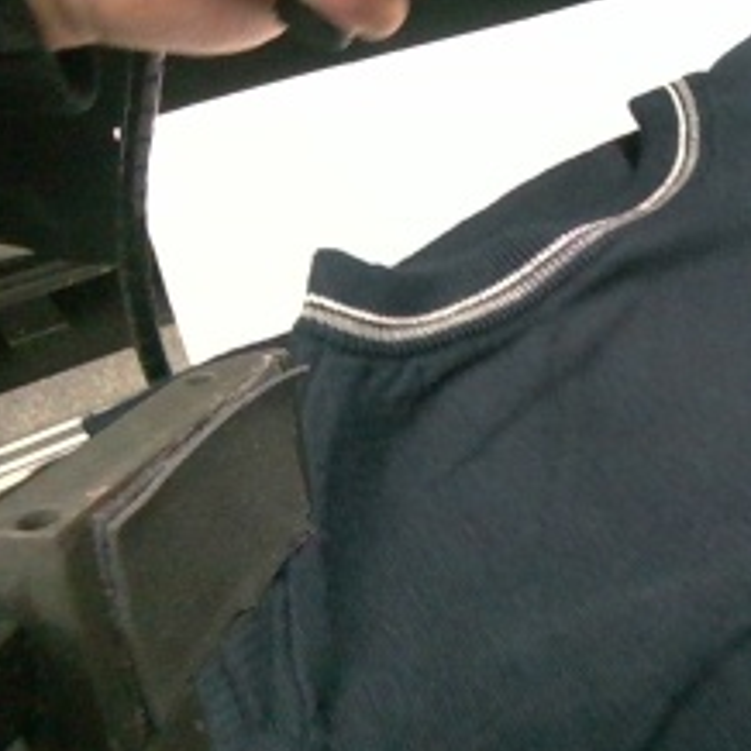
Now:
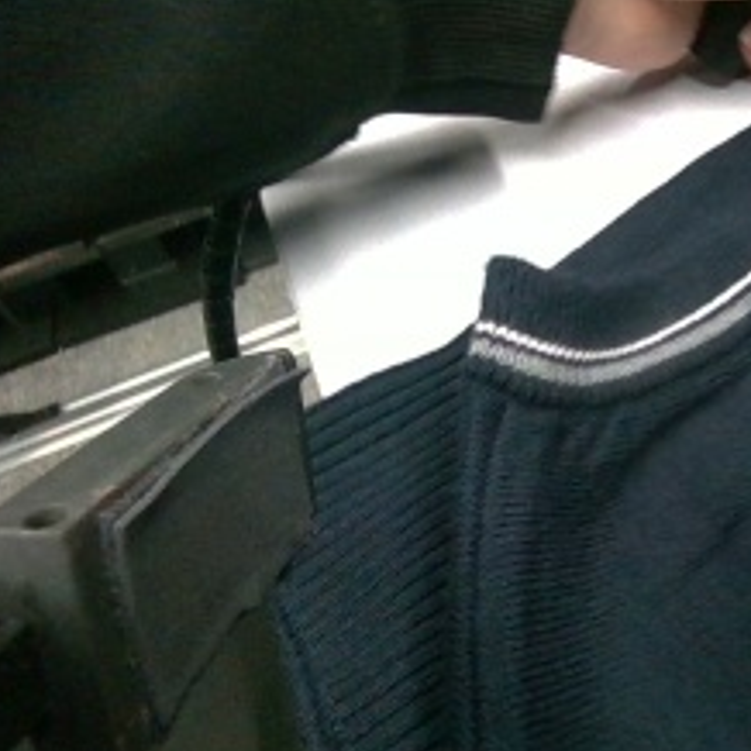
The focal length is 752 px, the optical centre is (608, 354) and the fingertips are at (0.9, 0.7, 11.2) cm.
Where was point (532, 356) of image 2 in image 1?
[346, 319]
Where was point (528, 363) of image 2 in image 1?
[343, 323]
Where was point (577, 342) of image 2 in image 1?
[383, 311]
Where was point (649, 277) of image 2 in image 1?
[446, 268]
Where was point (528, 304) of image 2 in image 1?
[344, 282]
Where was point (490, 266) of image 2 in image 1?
[317, 256]
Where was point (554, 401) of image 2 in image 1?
[362, 351]
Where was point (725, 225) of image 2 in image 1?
[512, 232]
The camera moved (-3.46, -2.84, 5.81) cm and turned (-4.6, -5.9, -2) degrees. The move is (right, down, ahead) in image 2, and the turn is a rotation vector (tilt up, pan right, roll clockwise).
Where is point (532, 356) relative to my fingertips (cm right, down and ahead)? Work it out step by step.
Same point in image 1: (346, 319)
Lens distortion: small
Without the rotation = (346, 319) rotated by (4.6, 5.9, 2) degrees = (431, 252)
Parallax in y = 252 - 356 = -104 px
Pixels from centre = 252 - 354 = -102 px
Depth = (focal length * move down - pixels from centre * move ahead) / parallax = (752 * (-2.84) - (-102) * 5.81) / (-104) = (-2135.68 - (-592.62)) / (-104) = -1543.06 / (-104) = 14.8 cm
Right of the camera = (x - centre x) * depth / focal length = (532 - 608) * 14.8 / 752 = -1.5 cm
Down from the camera = (y - centre y) * depth / focal length = (356 - 354) * 14.8 / 752 = 0.0 cm
Offset = (right, down, depth) - fingertips = (-1.5, 0.0, 14.8) - (0.9, 0.7, 11.2) = (-2.4, -0.7, 3.6) cm
Between the fingers? no
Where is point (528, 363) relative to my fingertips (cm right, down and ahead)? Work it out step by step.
Same point in image 1: (343, 323)
Lens distortion: small
Without the rotation = (343, 323) rotated by (4.6, 5.9, 2) degrees = (428, 256)
Parallax in y = 256 - 363 = -107 px
Pixels from centre = 256 - 354 = -98 px
Depth = (focal length * move down - pixels from centre * move ahead) / parallax = (752 * (-2.84) - (-98) * 5.81) / (-107) = (-2135.68 - (-569.38)) / (-107) = -1566.3 / (-107) = 14.6 cm
Right of the camera = (x - centre x) * depth / focal length = (528 - 608) * 14.6 / 752 = -1.6 cm
Down from the camera = (y - centre y) * depth / focal length = (363 - 354) * 14.6 / 752 = 0.2 cm
Offset = (right, down, depth) - fingertips = (-1.6, 0.2, 14.6) - (0.9, 0.7, 11.2) = (-2.5, -0.5, 3.4) cm
Between the fingers? no
